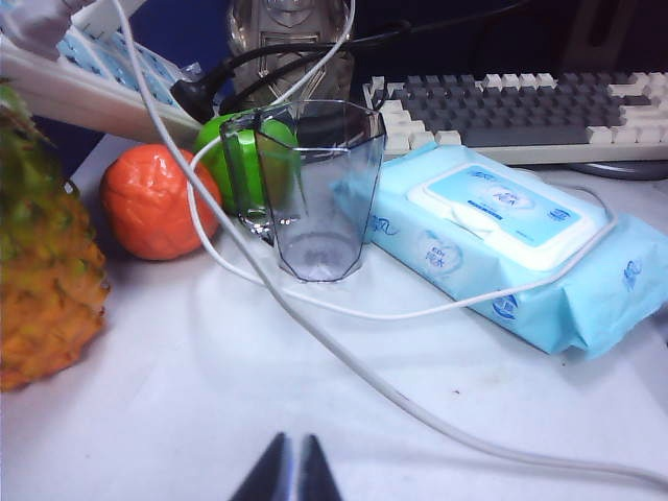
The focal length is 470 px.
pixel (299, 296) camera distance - 305 millimetres.
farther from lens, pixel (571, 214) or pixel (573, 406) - Pixel (571, 214).
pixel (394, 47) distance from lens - 503 millimetres.
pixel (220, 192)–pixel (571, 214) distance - 243 millimetres.
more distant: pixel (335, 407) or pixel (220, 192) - Pixel (220, 192).
